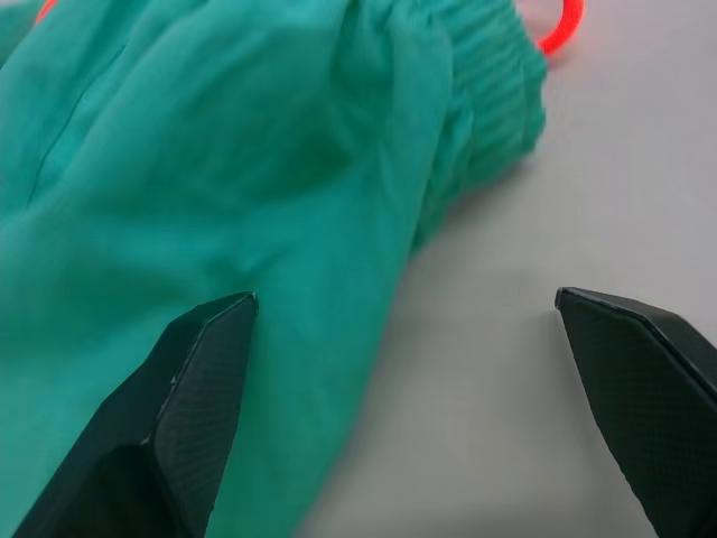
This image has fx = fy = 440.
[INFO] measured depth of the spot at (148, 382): 62mm
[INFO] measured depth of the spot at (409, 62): 85mm
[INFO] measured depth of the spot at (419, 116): 86mm
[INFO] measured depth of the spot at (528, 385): 97mm
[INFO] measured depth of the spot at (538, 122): 104mm
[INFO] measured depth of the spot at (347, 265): 94mm
